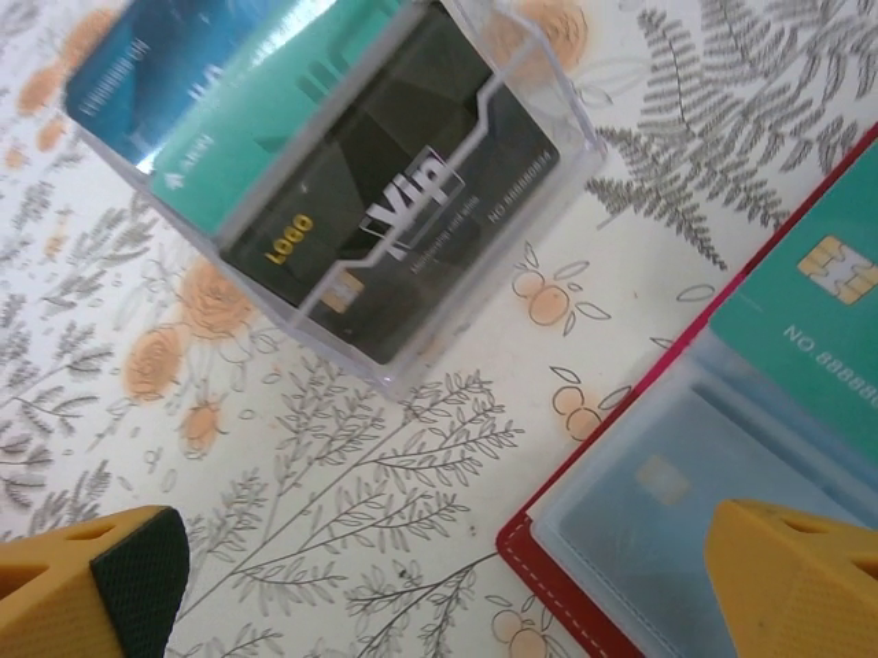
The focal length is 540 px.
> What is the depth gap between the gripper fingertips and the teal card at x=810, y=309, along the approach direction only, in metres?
0.027 metres.
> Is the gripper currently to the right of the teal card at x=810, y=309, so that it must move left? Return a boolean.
False
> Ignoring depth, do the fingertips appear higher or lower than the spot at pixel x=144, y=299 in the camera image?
Lower.
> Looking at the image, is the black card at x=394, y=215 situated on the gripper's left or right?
Left.
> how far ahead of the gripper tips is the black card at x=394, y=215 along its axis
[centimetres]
8.3 centimetres.
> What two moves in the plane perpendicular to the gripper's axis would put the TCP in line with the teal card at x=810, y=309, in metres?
0.071 metres to the right, 0.031 metres up.
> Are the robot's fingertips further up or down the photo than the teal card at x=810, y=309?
Down.
